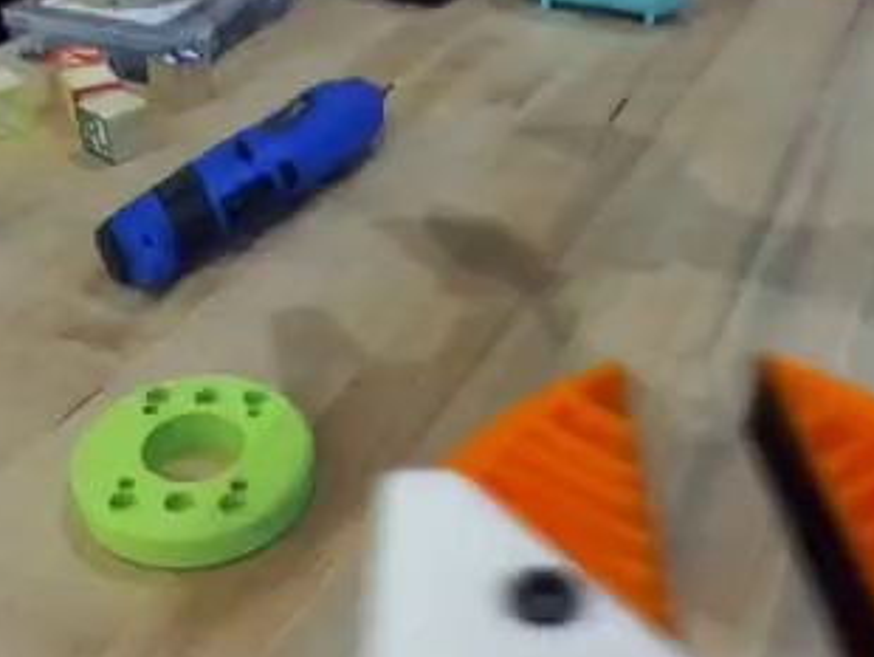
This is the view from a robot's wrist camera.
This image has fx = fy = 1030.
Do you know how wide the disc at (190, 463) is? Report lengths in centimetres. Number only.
8.6
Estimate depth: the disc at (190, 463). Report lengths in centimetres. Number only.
39.4
